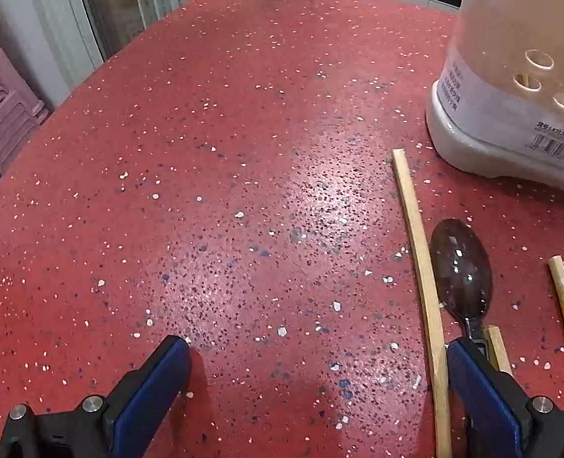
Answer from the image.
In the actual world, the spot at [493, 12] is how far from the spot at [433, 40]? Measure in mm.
Approx. 149 millimeters.
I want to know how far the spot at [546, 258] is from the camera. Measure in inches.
Approx. 3.5 inches.
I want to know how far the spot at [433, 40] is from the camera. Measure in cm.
Approx. 20.0 centimeters.
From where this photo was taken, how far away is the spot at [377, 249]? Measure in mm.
Approx. 99 millimeters.
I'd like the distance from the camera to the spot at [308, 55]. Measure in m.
Approx. 0.179 meters.
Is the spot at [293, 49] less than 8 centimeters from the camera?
No.
